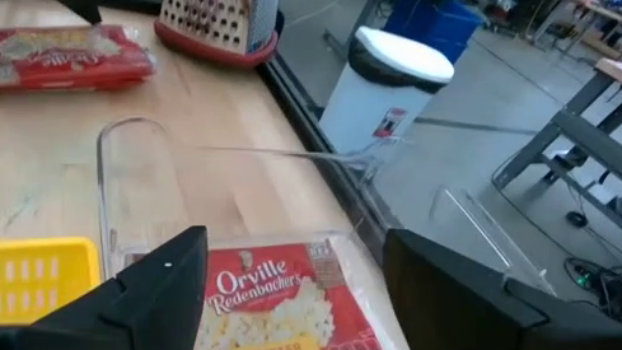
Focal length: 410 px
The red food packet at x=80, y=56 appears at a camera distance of 39.2 centimetres.
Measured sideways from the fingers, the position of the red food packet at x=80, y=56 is 17.7 centimetres left.
